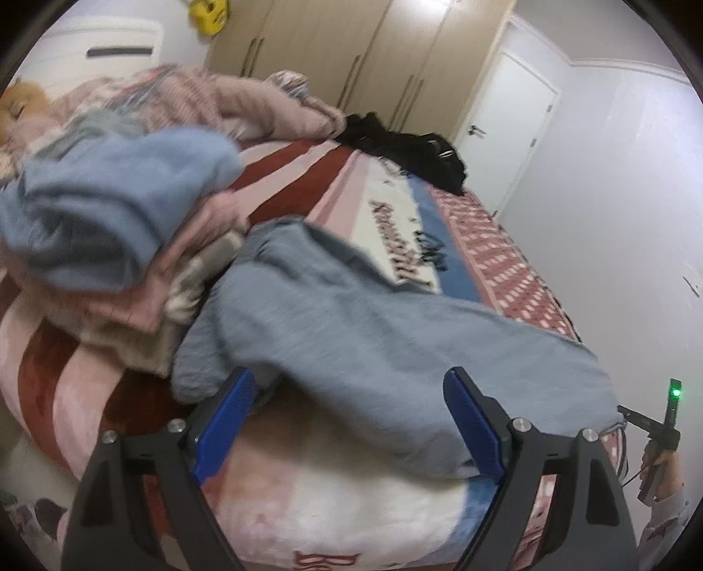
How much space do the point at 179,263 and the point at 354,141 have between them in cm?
107.4

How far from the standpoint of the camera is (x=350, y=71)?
1457 millimetres

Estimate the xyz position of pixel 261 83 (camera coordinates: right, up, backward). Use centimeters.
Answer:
(-28.6, 68.5, -63.1)

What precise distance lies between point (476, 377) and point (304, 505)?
19.8 cm

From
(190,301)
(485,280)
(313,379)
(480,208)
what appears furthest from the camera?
(480,208)

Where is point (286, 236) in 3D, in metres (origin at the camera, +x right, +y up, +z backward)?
(-0.060, 0.055, -0.243)

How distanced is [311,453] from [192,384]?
88mm

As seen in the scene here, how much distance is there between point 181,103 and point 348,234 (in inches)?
21.24

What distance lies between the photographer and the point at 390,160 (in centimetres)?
100.6

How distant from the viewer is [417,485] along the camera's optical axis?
15.3 cm

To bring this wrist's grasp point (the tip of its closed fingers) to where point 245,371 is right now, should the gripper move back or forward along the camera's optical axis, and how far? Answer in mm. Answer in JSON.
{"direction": "back", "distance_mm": 33}

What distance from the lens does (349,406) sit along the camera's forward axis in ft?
0.430

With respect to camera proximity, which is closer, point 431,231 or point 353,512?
point 353,512

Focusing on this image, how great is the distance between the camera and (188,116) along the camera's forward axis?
446 millimetres

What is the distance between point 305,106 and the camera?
2.963ft

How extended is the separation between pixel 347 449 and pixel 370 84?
2.161 m

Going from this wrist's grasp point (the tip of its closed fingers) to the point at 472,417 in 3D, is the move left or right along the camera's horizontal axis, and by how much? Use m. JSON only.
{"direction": "right", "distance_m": 0.041}

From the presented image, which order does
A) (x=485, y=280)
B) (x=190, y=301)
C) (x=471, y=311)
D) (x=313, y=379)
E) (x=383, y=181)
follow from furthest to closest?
1. (x=383, y=181)
2. (x=485, y=280)
3. (x=471, y=311)
4. (x=190, y=301)
5. (x=313, y=379)

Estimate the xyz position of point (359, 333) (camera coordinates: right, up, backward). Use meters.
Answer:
(0.007, -0.028, -0.201)

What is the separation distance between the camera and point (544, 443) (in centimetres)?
5.2

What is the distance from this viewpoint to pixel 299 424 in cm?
16.8

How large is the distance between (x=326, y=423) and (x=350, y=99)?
2120mm

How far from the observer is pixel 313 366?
0.130 metres

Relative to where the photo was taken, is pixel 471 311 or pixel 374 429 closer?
pixel 374 429

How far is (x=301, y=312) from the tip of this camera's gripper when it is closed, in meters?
0.047

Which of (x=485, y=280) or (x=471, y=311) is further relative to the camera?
(x=485, y=280)

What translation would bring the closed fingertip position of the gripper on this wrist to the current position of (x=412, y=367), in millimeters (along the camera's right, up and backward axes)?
(49, -22, -72)
